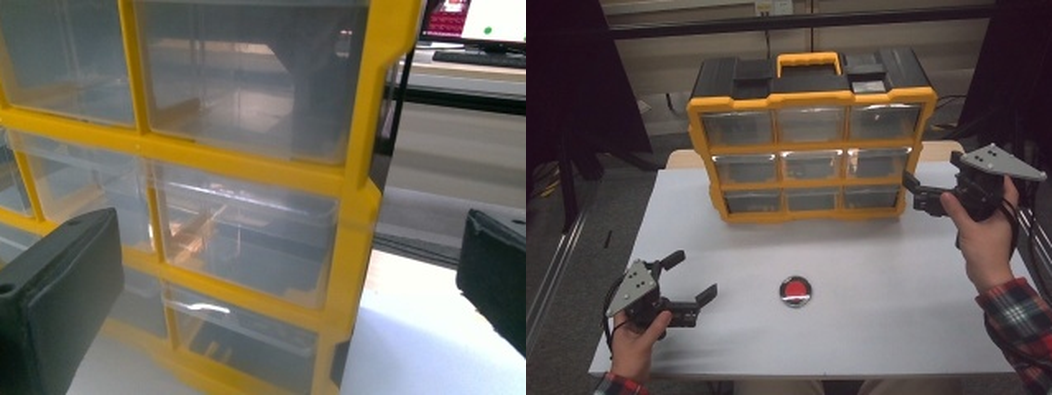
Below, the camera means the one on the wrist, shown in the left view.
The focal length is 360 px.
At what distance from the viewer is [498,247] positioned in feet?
0.255

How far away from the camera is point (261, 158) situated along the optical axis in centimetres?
18.3

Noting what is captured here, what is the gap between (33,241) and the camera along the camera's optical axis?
0.298 meters

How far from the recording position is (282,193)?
0.604 ft

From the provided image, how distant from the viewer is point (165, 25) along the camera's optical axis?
0.172m

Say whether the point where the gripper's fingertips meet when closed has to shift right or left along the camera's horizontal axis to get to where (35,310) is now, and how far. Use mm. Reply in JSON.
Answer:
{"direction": "left", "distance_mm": 45}

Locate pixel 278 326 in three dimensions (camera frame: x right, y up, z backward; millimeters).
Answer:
(10, -83, -229)

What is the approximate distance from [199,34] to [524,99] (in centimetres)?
102.3

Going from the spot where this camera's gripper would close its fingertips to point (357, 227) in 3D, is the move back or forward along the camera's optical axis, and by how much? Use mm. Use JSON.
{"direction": "forward", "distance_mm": 58}

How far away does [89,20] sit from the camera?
0.603 ft

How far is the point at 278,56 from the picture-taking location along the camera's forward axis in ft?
0.519

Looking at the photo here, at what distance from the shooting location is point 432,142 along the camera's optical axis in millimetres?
1383

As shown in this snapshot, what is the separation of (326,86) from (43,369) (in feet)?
0.459

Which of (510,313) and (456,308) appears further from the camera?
(456,308)

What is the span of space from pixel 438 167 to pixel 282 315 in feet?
4.563

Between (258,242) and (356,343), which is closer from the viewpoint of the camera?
(258,242)

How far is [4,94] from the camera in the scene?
240mm

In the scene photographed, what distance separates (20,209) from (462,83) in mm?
1105

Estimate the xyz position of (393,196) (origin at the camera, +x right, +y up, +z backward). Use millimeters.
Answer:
(541, 4, -1488)

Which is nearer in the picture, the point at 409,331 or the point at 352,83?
the point at 352,83

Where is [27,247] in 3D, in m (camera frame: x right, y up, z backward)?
(-0.202, -0.043, -0.301)

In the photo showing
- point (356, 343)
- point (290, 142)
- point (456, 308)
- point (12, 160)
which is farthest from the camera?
point (456, 308)

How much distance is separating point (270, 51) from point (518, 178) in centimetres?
151.2

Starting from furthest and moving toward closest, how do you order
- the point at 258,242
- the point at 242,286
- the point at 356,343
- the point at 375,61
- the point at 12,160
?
1. the point at 356,343
2. the point at 12,160
3. the point at 242,286
4. the point at 258,242
5. the point at 375,61

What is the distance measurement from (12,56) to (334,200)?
0.219 m

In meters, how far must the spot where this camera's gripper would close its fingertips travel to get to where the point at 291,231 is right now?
0.086

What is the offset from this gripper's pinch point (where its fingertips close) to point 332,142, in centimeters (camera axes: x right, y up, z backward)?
(2.6, 3.2, -5.5)
